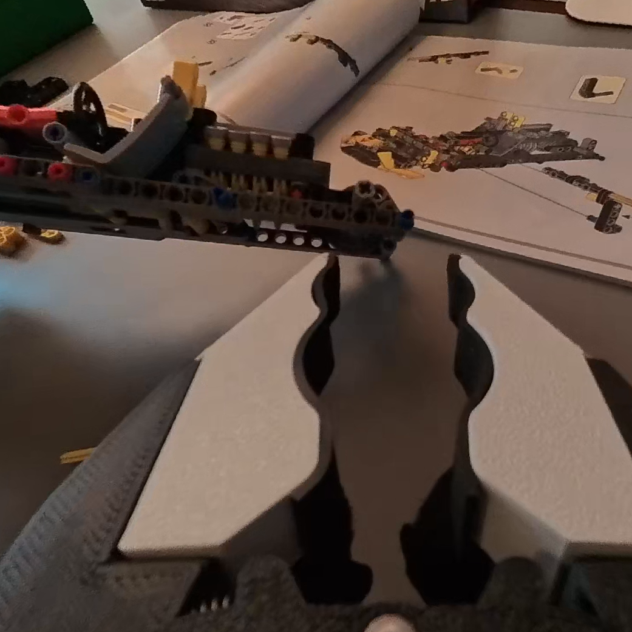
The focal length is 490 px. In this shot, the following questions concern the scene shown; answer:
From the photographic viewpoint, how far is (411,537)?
0.158 meters

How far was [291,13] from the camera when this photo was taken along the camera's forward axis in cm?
43.4

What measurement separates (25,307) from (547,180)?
287mm

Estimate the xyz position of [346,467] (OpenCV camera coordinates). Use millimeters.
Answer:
(13, 55, 180)

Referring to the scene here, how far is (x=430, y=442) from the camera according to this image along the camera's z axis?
0.175m

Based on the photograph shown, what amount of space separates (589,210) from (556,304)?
5.9cm

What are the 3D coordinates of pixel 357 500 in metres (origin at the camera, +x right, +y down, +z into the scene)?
(0.017, 0.065, 0.172)

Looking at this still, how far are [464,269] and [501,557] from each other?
0.228ft

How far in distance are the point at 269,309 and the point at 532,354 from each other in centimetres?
5.7

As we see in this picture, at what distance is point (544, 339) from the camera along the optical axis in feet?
0.302

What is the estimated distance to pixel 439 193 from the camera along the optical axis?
0.252 m

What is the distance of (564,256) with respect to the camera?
7.97 inches

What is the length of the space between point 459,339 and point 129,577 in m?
0.073

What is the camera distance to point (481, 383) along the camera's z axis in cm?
9.9

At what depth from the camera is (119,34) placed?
21.26 inches

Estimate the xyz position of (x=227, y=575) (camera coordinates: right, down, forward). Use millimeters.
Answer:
(-10, 34, 67)

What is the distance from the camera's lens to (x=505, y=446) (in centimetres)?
7.2
